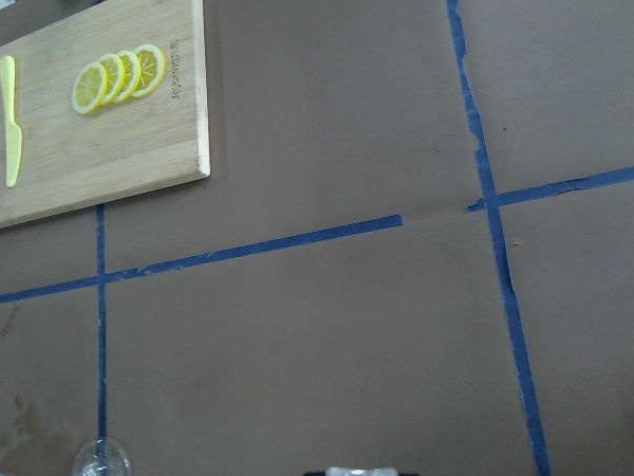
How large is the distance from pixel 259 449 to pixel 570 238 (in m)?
0.305

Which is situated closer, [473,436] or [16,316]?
[473,436]

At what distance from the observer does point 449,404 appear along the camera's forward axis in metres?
0.372

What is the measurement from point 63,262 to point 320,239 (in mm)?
304

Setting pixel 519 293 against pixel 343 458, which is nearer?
pixel 519 293

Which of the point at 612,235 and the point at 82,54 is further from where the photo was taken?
the point at 82,54

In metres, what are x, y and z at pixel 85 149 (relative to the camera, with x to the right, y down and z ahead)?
(-0.255, -0.097, 0.540)

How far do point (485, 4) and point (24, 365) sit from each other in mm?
588

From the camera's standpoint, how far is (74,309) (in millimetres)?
525

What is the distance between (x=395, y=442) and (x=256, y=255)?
0.201 m

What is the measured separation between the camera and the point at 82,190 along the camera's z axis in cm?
53.0

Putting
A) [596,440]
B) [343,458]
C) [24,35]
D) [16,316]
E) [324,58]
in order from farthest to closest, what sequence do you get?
1. [24,35]
2. [16,316]
3. [324,58]
4. [343,458]
5. [596,440]

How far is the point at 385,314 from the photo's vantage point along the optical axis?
15.85 inches

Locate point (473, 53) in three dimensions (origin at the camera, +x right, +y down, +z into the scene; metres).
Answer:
(0.134, -0.157, 0.416)

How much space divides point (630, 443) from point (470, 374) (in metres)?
0.110

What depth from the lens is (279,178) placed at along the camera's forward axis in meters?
0.463

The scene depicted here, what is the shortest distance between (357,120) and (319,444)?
28.3 cm

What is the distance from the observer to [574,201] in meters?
0.366

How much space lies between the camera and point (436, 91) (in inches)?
16.58

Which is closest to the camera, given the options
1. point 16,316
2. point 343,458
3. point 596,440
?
point 596,440

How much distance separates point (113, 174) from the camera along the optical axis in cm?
51.9

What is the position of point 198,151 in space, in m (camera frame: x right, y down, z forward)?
(-0.117, -0.085, 0.483)

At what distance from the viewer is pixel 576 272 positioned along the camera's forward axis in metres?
0.357
